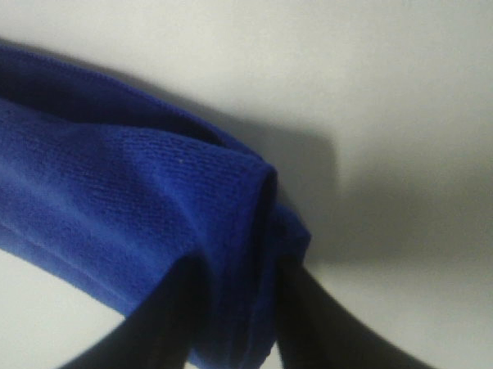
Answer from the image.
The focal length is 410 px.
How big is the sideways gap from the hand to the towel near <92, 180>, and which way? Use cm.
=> 3.9 centimetres to the left.
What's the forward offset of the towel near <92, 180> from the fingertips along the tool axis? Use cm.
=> 0.7 centimetres.
